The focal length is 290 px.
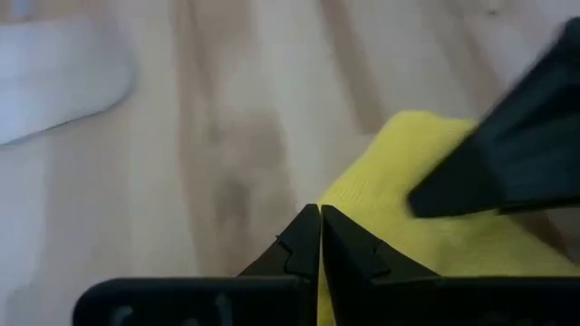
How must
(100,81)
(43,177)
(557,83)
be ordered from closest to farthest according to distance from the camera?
(557,83) < (43,177) < (100,81)

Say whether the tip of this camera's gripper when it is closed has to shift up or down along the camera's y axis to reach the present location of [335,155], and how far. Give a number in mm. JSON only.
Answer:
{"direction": "up", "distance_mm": 25}

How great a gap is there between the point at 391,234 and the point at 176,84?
6.12 inches

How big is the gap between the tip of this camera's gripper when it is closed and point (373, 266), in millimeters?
48

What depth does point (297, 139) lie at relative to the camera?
0.174 m

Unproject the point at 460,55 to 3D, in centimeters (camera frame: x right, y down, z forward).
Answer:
(11.3, -7.4, 19.6)

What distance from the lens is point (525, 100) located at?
0.112 meters

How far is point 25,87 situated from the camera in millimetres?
183

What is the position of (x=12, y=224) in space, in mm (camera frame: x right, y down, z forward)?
(-149, 31, 155)

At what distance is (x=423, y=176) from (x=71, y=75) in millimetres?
222

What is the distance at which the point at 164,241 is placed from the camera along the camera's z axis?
153mm

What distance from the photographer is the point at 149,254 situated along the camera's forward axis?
0.495 ft

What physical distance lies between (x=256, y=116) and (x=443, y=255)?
5.00 inches

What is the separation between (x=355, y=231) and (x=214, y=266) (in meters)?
0.095

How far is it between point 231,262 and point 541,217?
170 millimetres

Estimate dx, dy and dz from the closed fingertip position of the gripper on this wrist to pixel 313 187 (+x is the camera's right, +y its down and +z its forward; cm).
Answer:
(0.1, -0.7, 5.4)

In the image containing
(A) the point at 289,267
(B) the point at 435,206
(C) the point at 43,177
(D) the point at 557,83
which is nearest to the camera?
(A) the point at 289,267

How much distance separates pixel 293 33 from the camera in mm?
200

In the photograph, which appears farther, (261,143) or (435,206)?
(261,143)

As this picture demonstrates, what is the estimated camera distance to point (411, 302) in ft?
0.133

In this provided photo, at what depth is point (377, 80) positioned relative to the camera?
188 mm

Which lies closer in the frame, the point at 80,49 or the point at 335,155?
the point at 335,155

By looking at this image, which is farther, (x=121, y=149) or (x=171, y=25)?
(x=171, y=25)

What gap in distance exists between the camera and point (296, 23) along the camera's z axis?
0.204 m

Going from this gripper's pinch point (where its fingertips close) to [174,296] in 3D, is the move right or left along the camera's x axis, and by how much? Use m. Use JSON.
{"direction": "left", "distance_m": 0.024}

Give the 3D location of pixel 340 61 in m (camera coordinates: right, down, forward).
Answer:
(0.032, -0.069, 0.193)
